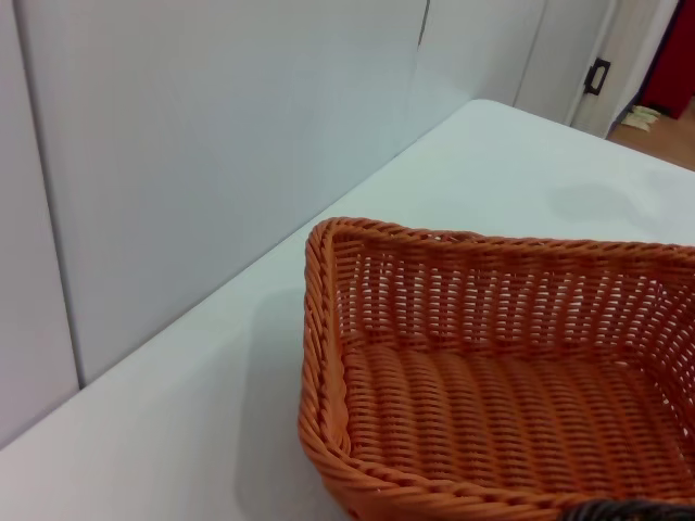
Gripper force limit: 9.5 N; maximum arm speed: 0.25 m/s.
Query: between the orange basket at (489, 401) and the spot at pixel (648, 47) which is further from camera
Result: spot at pixel (648, 47)
Query: Taking depth into account, what's the distance between the spot at pixel (243, 200) and the orange basket at (489, 401)? In inches, please. Roughly is fine. Digits only.
Result: 8
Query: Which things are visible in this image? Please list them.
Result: Woven basket, white surface, white panels, black latch-like fitting
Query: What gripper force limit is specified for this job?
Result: 9.5 N
Query: Need the farther of the spot at pixel (589, 375) and the spot at pixel (42, 391) from the camera.
Result: spot at pixel (589, 375)
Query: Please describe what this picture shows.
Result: The picture shows an empty orange-brown woven basket resting on a white surface beside white panels.
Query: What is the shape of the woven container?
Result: It is roughly rectangular with rounded corners.
